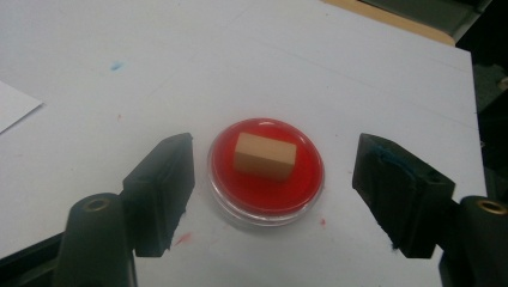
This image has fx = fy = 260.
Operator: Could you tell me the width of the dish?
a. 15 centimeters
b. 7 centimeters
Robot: b
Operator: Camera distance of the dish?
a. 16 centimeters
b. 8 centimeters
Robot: a
